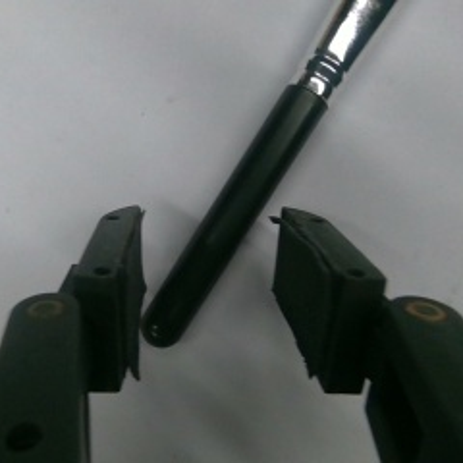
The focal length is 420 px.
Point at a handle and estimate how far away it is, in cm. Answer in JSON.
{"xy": [242, 207], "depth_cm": 10.4}
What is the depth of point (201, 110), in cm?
11.4
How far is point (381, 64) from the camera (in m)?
0.112
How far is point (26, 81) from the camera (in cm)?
11.5
